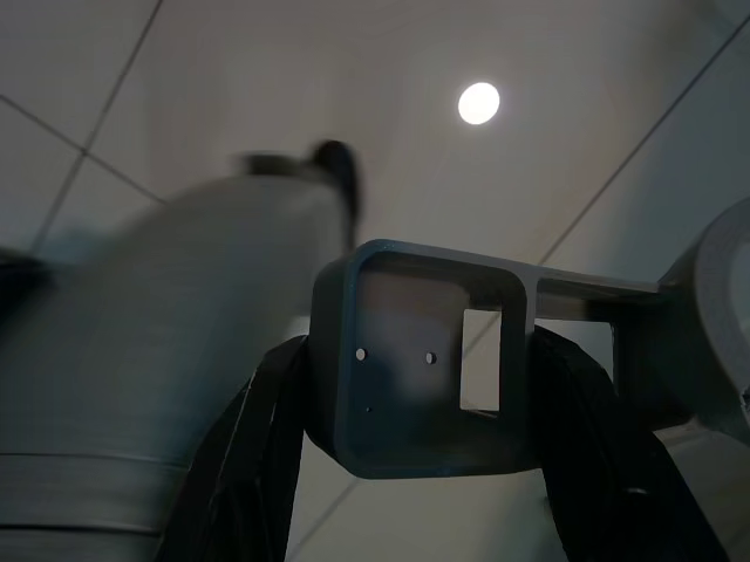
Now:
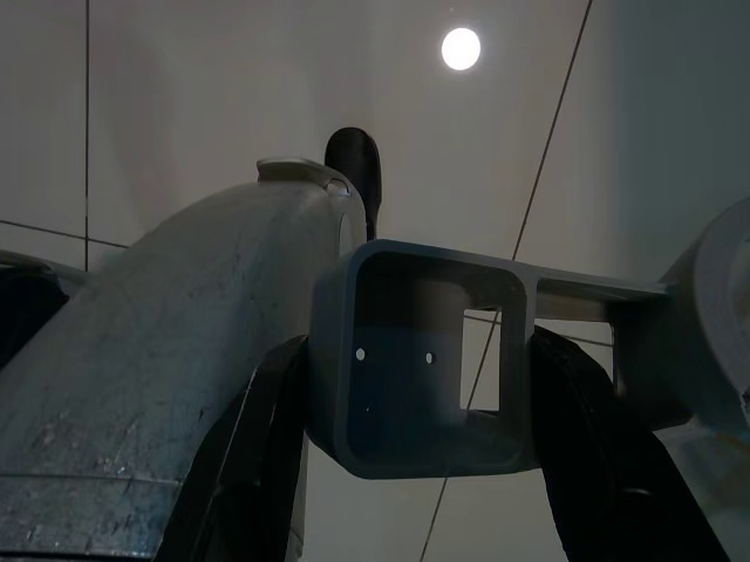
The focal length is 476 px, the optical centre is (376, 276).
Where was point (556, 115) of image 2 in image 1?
hidden
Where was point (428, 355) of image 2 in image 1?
moved
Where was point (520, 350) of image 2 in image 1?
on the gripper
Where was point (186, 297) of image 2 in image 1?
moved
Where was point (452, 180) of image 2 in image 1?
hidden
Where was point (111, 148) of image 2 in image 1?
[175, 124]
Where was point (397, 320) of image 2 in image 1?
moved
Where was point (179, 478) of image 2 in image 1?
on the gripper
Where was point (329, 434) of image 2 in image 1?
on the gripper
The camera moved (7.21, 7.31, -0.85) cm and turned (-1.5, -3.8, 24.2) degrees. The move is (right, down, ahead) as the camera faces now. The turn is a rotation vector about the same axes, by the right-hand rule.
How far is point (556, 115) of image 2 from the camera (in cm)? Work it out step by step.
Same point in image 1: hidden, so can't triangulate
Depth ≈ 60.1 cm
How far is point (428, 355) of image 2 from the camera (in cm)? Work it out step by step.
Same point in image 1: it moved, so can't triangulate
Depth ≈ 11.9 cm
